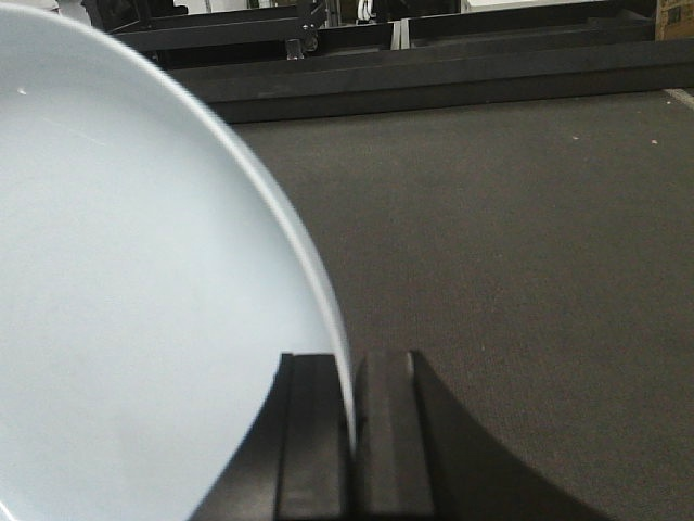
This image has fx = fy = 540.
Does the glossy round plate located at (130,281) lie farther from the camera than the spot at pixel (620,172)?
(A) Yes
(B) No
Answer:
(B) No
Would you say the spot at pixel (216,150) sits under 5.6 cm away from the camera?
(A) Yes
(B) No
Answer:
(B) No
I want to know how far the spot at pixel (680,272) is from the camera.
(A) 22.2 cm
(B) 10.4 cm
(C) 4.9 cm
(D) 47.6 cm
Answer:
(D) 47.6 cm
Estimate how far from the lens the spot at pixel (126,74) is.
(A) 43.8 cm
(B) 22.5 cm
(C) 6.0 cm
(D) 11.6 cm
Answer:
(D) 11.6 cm
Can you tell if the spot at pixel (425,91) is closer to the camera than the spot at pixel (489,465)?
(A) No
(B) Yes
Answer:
(A) No
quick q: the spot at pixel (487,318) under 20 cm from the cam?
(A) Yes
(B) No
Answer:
(B) No
